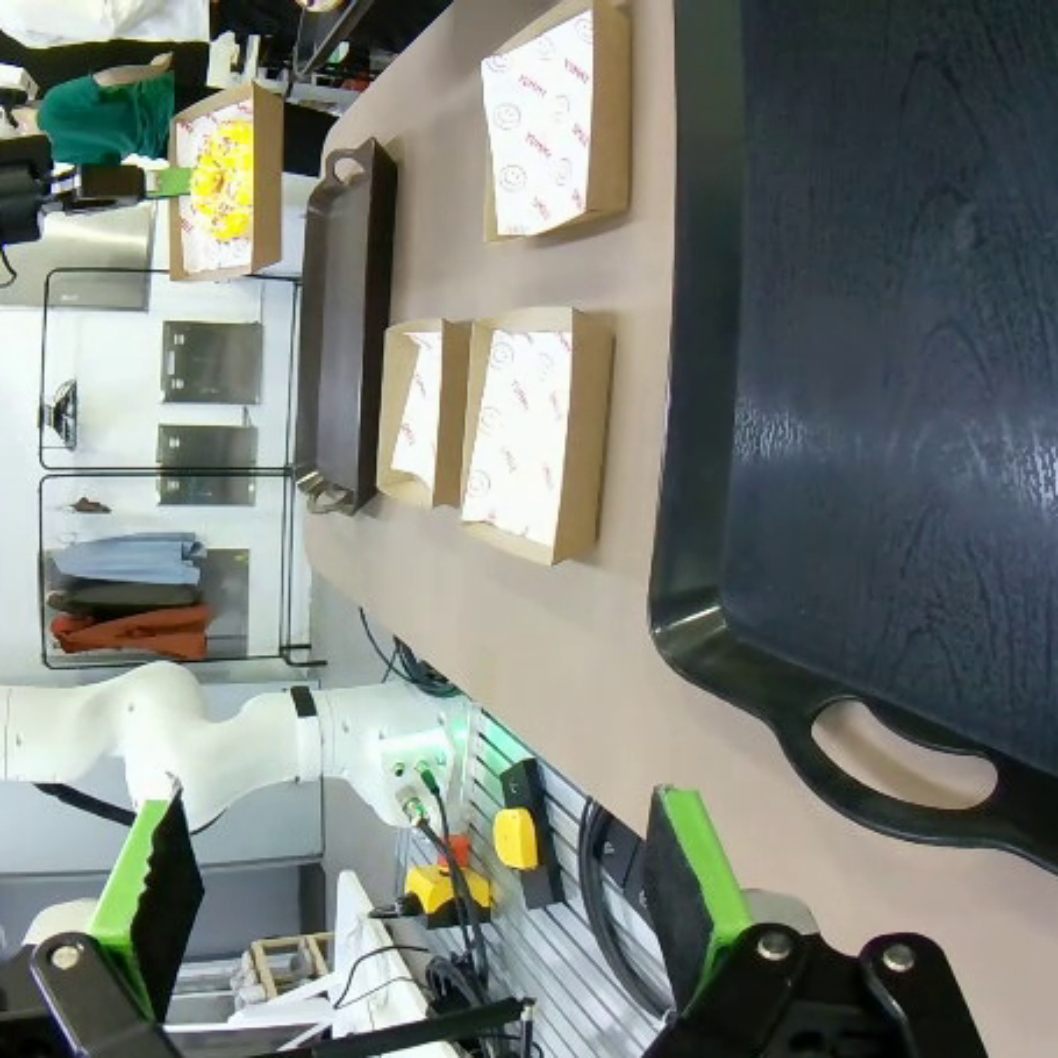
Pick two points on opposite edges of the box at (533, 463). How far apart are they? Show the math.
True size ~ 14.9 cm
Endpoints: (527, 558), (545, 307)
Size in the image = sqrt((545 - 527)**2 + (558 - 307)**2) = 252 px
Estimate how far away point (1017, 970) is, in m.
0.206
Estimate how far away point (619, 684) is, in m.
0.444
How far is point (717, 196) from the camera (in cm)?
33.4
